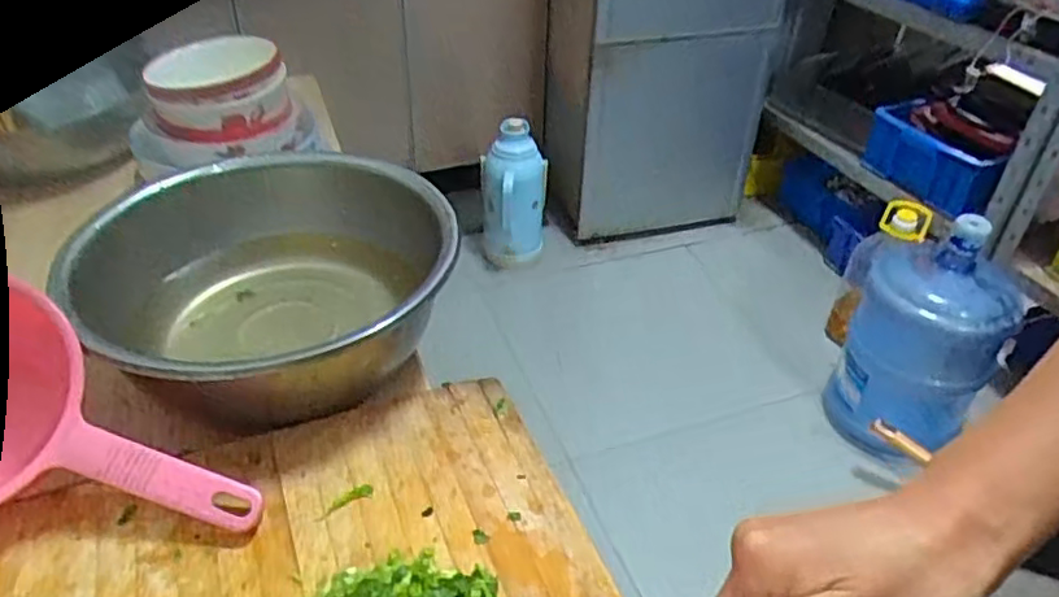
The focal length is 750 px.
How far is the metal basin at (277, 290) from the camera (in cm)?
59.2
